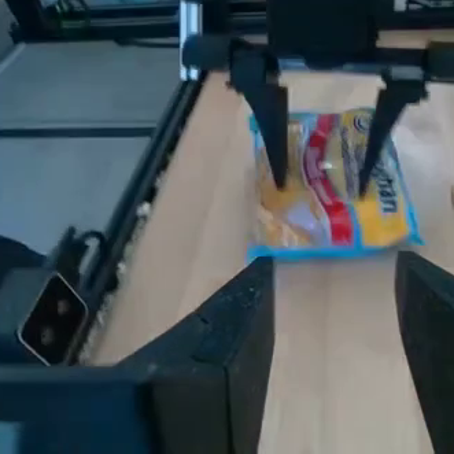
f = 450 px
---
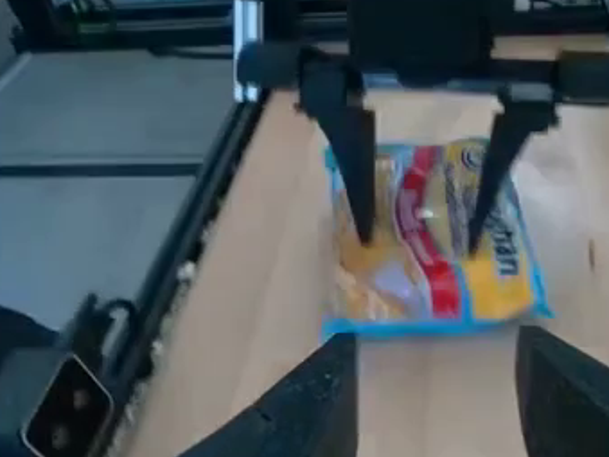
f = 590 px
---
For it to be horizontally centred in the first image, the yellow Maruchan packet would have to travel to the left.
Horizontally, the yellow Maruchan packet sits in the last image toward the right.
